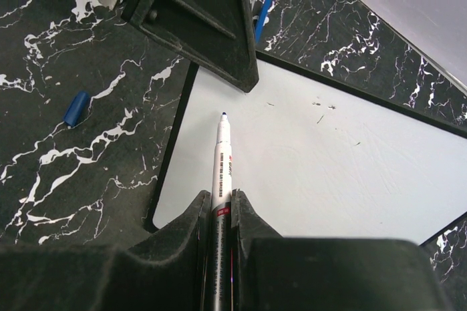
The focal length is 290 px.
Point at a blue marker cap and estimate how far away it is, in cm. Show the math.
Position in the image: (81, 100)
Edges: (67, 123), (85, 92)
Size in pixels = √((85 − 67)² + (123 − 92)²) = 36 px
True size ≈ 4.0 cm
Depth = focal length × true size / size in pixels = 290 × 4.0 / 36 = 32.2 cm
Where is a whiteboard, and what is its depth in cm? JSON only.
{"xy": [349, 170], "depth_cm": 24.1}
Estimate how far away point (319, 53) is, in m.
0.457
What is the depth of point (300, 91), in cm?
20.0
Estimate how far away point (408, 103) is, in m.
0.495
